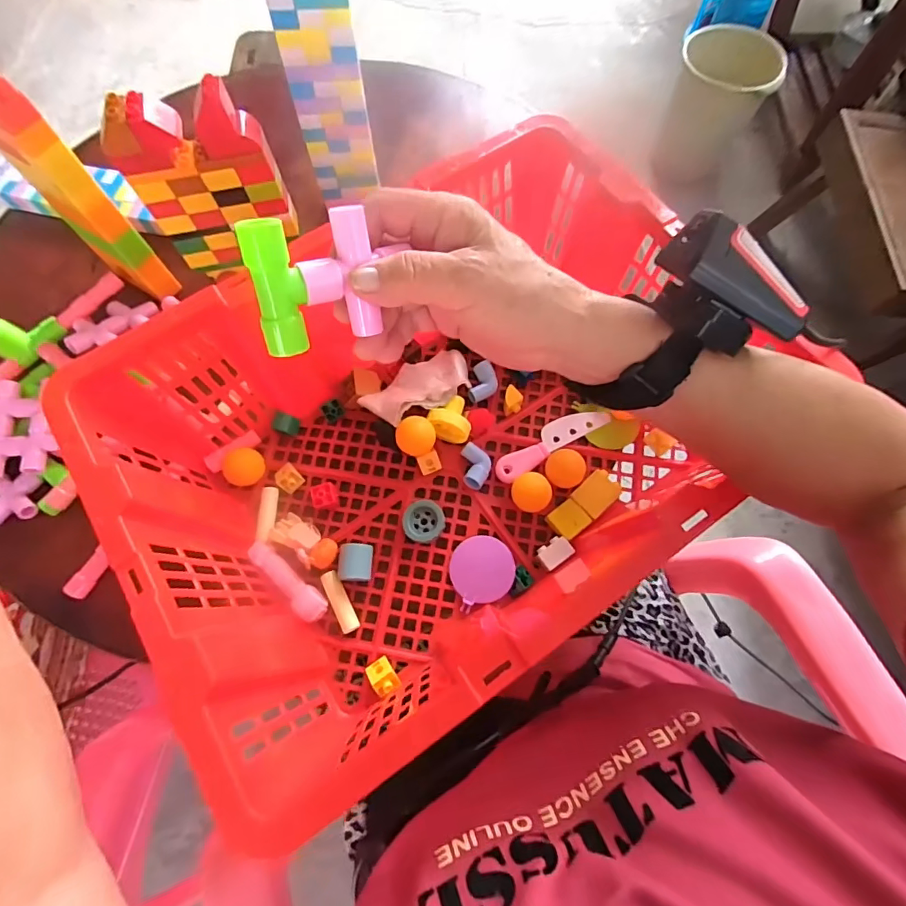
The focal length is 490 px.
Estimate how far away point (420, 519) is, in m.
0.448
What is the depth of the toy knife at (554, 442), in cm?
48.0
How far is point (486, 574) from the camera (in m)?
0.437
